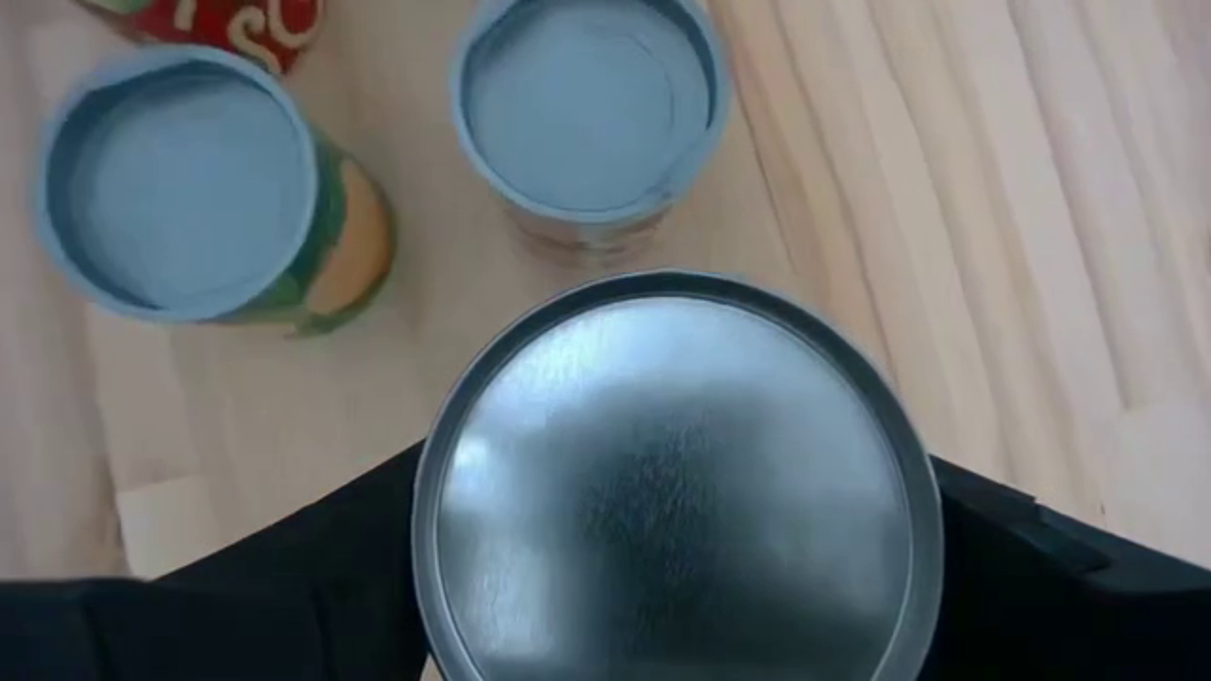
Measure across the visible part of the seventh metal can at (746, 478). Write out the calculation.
Physical span: about 6.6 cm
Endpoints: (417, 478), (933, 478)
Span in pixels = 933 - 417 = 516 px
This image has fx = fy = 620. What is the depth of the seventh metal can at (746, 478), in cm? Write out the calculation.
Depth = focal length * physical span / span in pixels = 620 * 6.6 / 516 = 7.9 cm
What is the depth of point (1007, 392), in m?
0.241
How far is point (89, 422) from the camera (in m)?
0.234
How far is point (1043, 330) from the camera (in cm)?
24.4
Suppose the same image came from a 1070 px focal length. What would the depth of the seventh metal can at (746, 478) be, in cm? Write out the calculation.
Depth = focal length * physical span / span in pixels = 1070 * 6.6 / 516 = 13.7 cm
